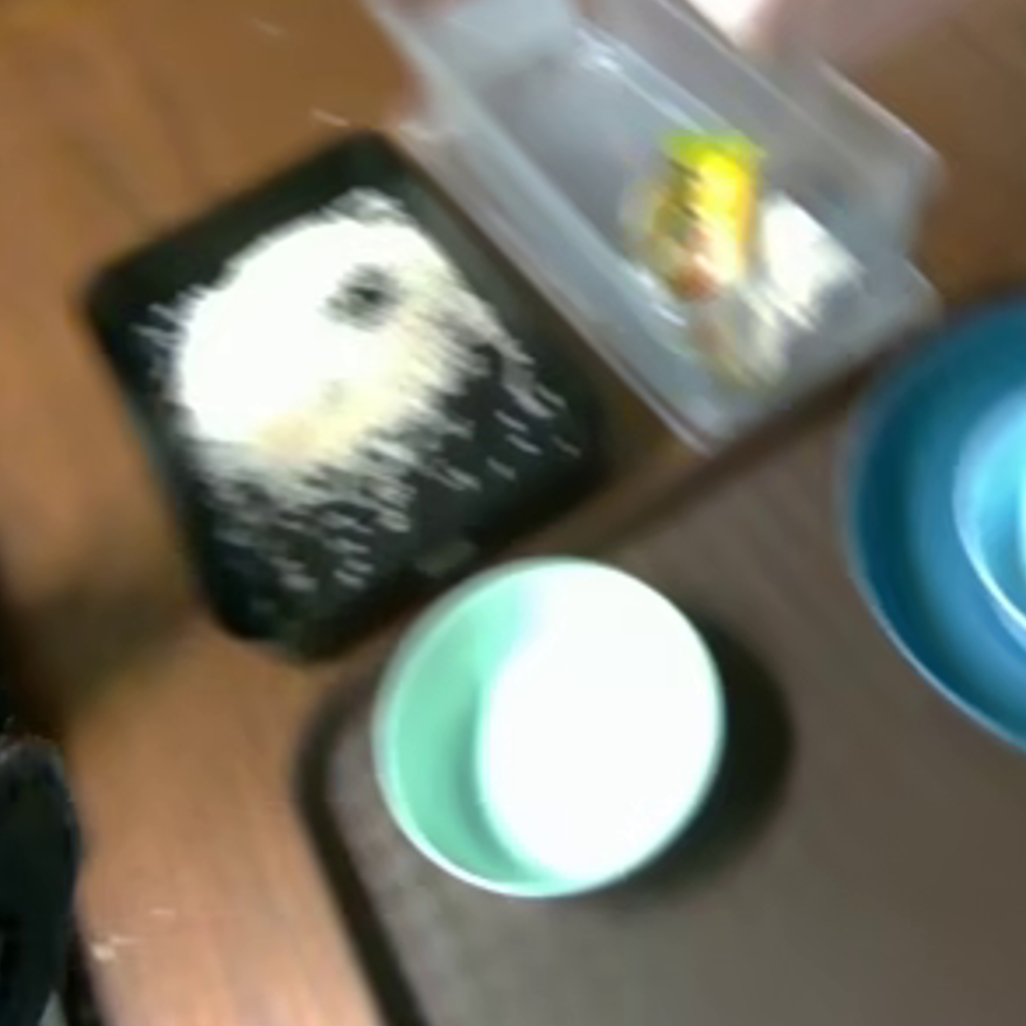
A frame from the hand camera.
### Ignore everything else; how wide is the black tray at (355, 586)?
19.5 cm.

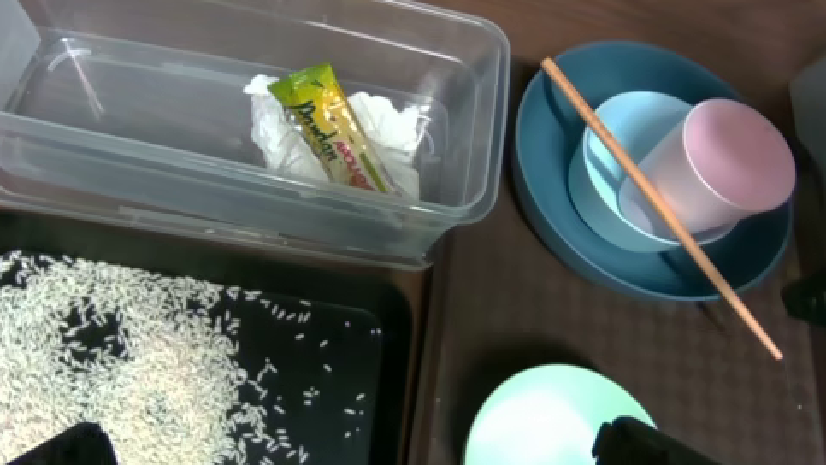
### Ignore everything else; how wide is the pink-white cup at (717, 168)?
8.2 cm.

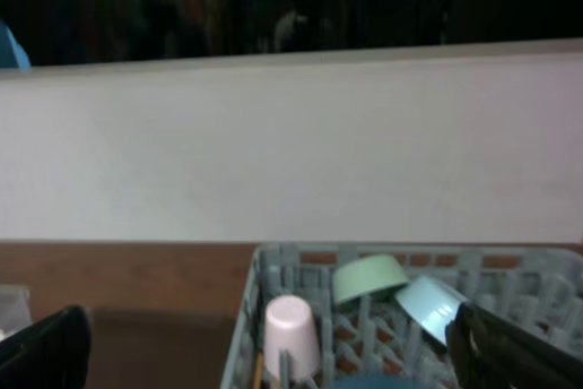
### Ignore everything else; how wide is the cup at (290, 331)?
6.4 cm.

